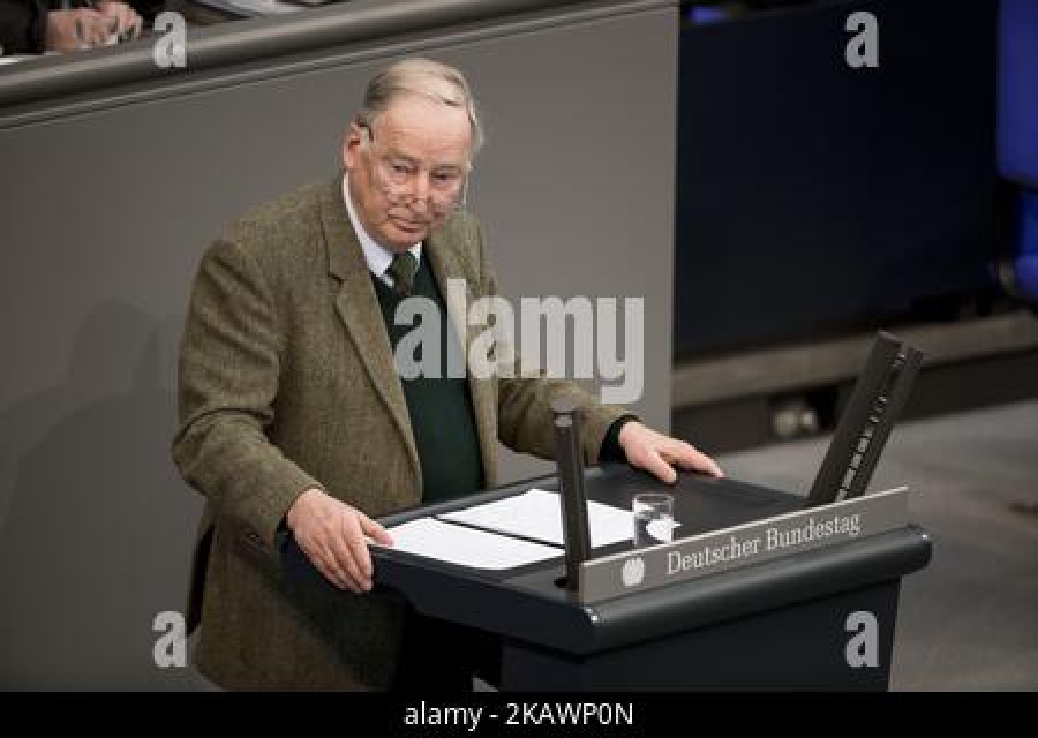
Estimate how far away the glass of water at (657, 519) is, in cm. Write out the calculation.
Edges: (654, 492), (654, 545)
Physical size ≈ 6.7 cm
Apparent size = 545 - 492 = 53 px
Focal length ≈ 5340 px
Distance from the camera = focal length * physical size / apparent size = 5340 * 6.7 / 53 = 675.1 cm
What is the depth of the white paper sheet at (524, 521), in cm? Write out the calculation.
Edges: (439, 514), (633, 538)
Physical size ≈ 25.9 cm
Apparent size = sqrt((633 - 439)^2 + (538 - 514)^2) = 195 px
Distance from the camera = focal length * physical size / apparent size = 5340 * 25.9 / 195 = 709.3 cm
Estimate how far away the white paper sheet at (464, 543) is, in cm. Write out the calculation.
Edges: (388, 529), (539, 563)
Physical size ≈ 19.7 cm
Apparent size = sqrt((539 - 388)^2 + (563 - 529)^2) = 155 px
Distance from the camera = focal length * physical size / apparent size = 5340 * 19.7 / 155 = 678.7 cm
